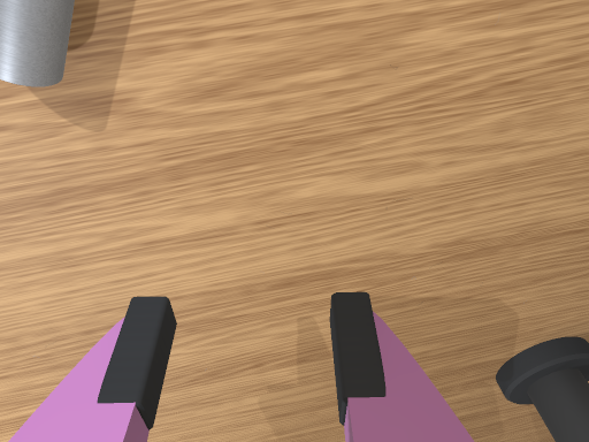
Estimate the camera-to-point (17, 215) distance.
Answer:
19.7 cm
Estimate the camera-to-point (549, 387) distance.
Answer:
37.3 cm
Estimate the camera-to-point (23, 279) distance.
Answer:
22.3 cm
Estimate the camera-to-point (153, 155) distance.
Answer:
18.8 cm
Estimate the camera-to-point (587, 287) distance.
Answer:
32.8 cm
